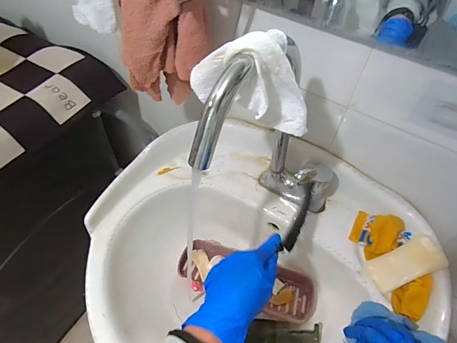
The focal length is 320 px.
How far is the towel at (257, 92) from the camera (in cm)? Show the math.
Edge pixels: (190, 86), (299, 86)
True size ≈ 11.6 cm
Apparent size = 299 − 190 = 109 px
Distance = focal length × true size ÷ apparent size = 320 × 11.6 ÷ 109 = 34.1 cm
